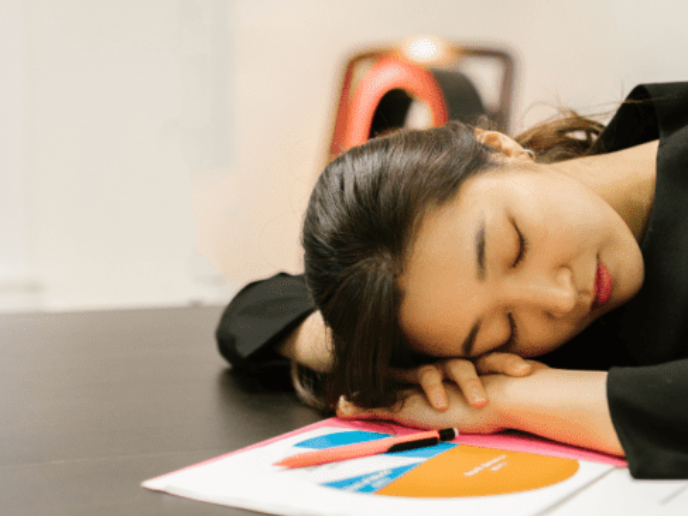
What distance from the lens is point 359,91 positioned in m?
2.64

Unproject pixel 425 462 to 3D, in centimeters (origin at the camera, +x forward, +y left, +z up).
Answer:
(68, -5, -14)

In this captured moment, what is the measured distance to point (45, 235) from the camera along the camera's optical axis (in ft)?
9.39

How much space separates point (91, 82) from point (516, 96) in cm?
123

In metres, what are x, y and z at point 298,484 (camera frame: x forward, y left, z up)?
(0.63, 0.03, -0.14)

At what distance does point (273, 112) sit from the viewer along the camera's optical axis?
301 centimetres

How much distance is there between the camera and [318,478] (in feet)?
2.12

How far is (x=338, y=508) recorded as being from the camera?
58 cm

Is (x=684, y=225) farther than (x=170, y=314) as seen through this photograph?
No

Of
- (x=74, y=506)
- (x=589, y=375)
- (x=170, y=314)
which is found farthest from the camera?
(x=170, y=314)

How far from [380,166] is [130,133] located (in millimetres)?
2146

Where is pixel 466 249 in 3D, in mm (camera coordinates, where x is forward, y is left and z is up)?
(810, -97, 7)

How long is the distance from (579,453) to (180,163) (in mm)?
2381

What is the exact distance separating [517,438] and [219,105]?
2.33 m

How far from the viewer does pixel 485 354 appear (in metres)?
0.87

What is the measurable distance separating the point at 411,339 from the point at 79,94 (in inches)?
86.5

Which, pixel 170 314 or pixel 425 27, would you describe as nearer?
pixel 170 314

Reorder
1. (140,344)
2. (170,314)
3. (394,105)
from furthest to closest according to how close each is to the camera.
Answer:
(394,105) > (170,314) > (140,344)

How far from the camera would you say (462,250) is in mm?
810

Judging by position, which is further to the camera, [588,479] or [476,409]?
[476,409]

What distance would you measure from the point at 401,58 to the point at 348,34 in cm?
63

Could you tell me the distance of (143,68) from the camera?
9.50 ft

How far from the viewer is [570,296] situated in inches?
32.0
